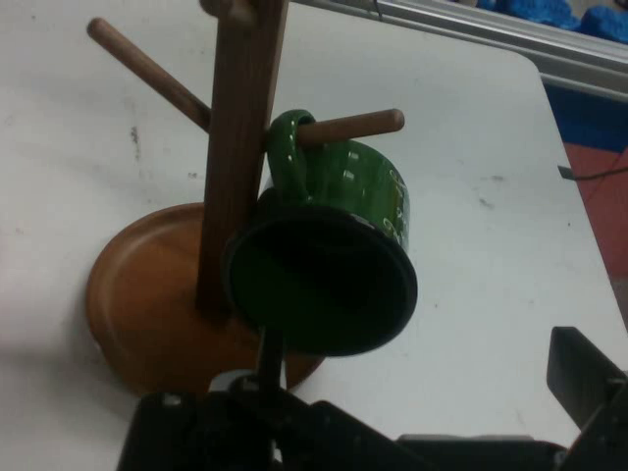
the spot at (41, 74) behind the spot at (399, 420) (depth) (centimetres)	15.1
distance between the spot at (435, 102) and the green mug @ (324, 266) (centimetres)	32.3
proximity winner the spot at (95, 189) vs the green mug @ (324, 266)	green mug @ (324, 266)
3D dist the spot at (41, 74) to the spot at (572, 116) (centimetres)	79.1
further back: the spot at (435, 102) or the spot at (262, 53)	spot at (435, 102)
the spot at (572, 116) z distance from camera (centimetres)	95.9
